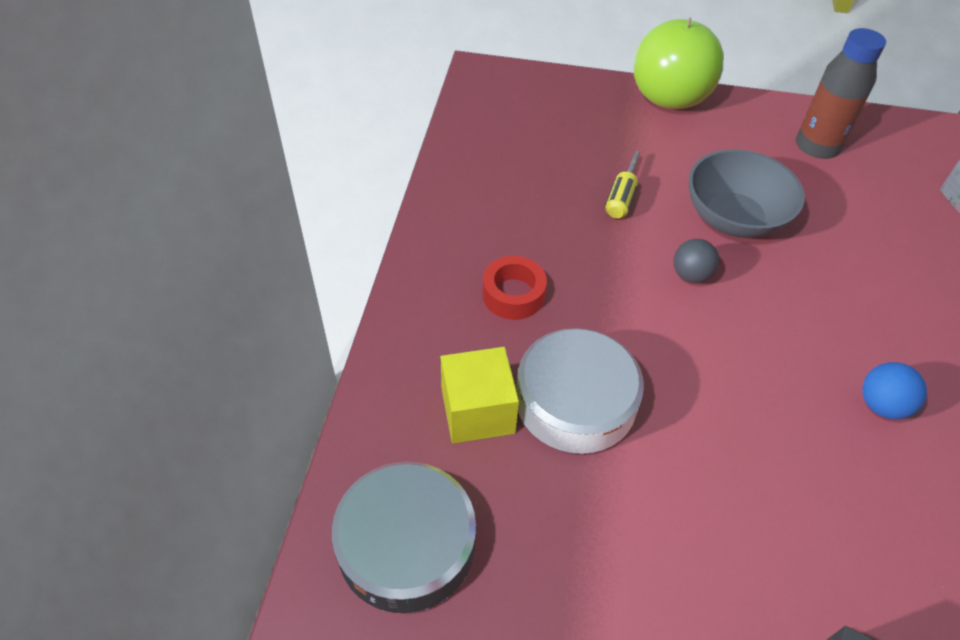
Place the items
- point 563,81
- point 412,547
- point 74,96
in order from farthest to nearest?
1. point 563,81
2. point 74,96
3. point 412,547

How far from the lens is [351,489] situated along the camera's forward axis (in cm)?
47.4

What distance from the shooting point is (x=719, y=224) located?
0.627 m

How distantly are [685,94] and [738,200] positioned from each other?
116 mm

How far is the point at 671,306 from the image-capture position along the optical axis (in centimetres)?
60.9

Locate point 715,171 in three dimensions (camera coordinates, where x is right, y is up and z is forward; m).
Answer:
(0.204, 0.128, 0.677)

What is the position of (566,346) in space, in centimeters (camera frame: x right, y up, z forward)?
(6.0, -1.8, 54.1)

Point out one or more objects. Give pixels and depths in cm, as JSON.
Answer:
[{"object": "ball", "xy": [894, 390], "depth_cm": 52.4}]

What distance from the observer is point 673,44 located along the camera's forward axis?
0.701 meters

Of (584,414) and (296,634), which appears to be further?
(584,414)

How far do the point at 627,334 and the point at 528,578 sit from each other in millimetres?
203

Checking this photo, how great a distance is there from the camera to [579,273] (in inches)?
24.71

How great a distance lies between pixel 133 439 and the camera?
727 mm

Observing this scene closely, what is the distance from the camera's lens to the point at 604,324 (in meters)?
0.597

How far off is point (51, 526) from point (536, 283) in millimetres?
429

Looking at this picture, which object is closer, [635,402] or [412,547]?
[412,547]

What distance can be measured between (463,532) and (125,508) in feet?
1.397

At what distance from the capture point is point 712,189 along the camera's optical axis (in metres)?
0.679
